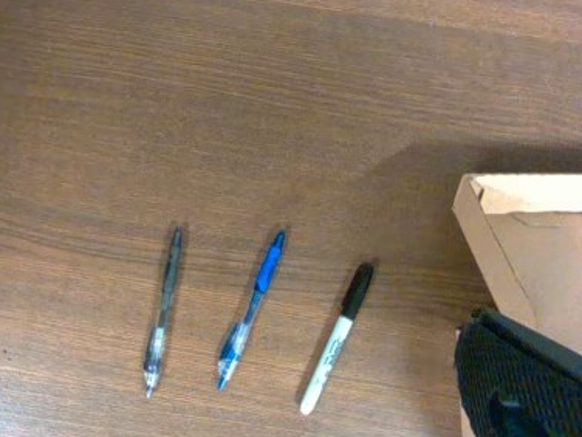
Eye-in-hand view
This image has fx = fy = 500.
Side of the grey pen near (157, 337) the gripper is on (as seen in the image): right
Going from the blue pen near (232, 349) to the grey pen near (157, 337) in camera left/right, up/down and forward/back terms: 0.07 metres to the left, 0.01 metres up and 0.00 metres forward.
